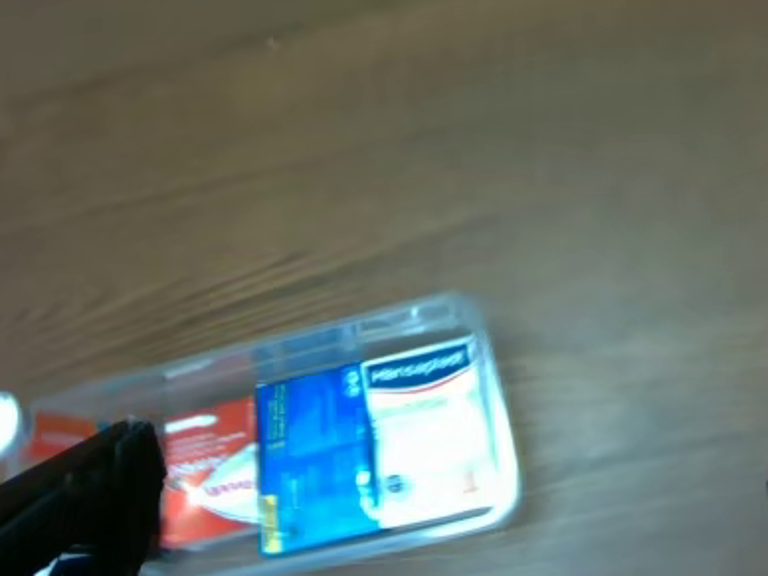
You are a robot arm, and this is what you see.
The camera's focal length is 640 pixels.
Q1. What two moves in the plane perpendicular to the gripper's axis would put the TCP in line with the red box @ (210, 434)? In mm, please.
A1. 179 millimetres left, then 257 millimetres down.

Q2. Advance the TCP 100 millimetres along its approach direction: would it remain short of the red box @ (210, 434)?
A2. Yes.

